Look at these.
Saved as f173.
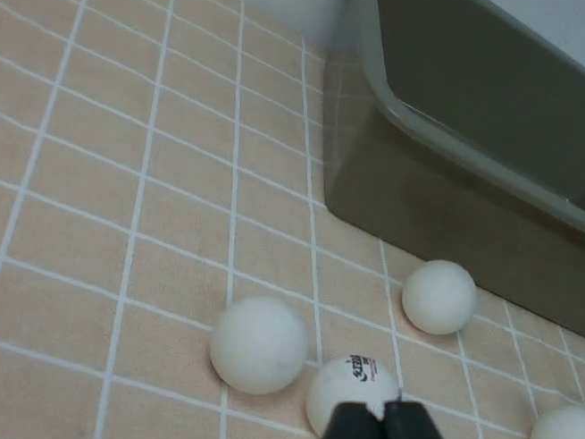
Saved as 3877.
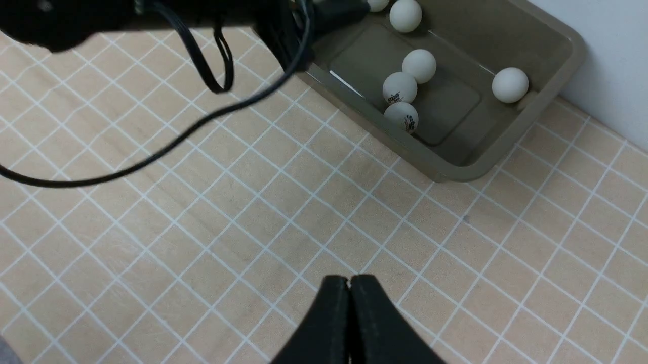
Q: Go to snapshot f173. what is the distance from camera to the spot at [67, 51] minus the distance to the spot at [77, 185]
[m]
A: How much farther the spot at [67, 51] is than the spot at [77, 185] from the camera: 0.061 metres.
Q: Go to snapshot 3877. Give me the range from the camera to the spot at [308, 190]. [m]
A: From the lens, the spot at [308, 190] is about 0.512 metres away.
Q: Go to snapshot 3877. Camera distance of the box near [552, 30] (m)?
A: From the lens, the box near [552, 30] is about 0.487 metres away.
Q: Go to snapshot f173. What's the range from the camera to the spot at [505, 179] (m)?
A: The picture puts the spot at [505, 179] at a depth of 0.396 metres.
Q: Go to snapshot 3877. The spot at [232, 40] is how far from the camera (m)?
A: The z-distance from the camera to the spot at [232, 40] is 0.595 metres.
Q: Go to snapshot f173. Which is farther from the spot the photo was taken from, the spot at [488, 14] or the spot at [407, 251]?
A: Of the spot at [488, 14] and the spot at [407, 251], the camera is farther from the spot at [488, 14].
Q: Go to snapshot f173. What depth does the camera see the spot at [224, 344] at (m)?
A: The spot at [224, 344] has a depth from the camera of 0.320 metres.
